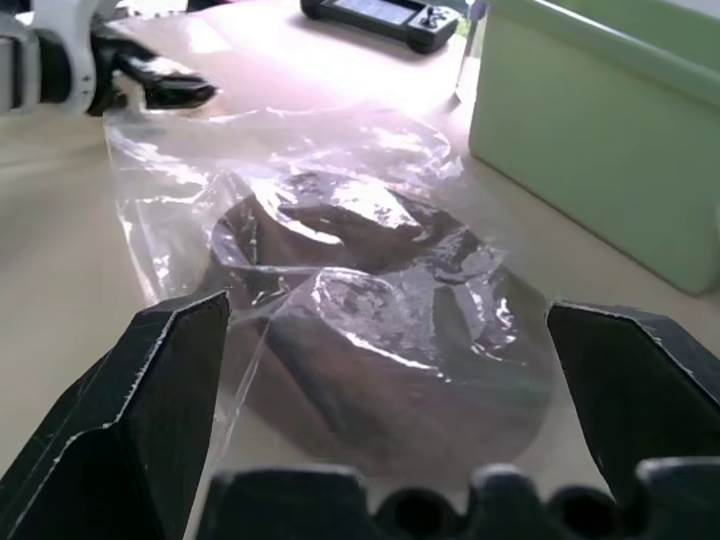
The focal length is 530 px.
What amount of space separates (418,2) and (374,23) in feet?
0.225

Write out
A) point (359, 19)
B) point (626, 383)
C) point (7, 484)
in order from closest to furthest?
1. point (7, 484)
2. point (626, 383)
3. point (359, 19)

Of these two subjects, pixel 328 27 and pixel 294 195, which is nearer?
pixel 294 195

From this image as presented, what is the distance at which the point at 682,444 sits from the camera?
0.064 metres

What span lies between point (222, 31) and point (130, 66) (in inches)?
9.81

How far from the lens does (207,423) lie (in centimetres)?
8.0

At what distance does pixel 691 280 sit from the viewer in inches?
13.80

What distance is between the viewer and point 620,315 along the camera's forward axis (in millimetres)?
77

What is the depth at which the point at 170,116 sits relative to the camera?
1.270 ft

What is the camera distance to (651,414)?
0.228ft

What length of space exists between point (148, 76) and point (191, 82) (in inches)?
1.23

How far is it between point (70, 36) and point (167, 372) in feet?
1.158

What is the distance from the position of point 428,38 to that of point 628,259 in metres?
0.355

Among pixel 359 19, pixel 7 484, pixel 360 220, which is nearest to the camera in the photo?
pixel 7 484

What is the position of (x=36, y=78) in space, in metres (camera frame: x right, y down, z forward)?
(-0.202, -0.120, 0.329)

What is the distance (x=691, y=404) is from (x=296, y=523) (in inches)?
1.92

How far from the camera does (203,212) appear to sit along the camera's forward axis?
0.961 feet

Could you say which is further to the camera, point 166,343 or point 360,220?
point 360,220

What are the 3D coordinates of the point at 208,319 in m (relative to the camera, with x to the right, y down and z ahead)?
(-0.024, 0.008, 0.084)

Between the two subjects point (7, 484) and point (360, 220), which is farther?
point (360, 220)

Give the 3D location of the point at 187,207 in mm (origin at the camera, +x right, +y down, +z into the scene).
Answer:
(-98, -36, 301)

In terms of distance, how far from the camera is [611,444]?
79 mm

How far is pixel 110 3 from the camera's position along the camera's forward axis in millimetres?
368
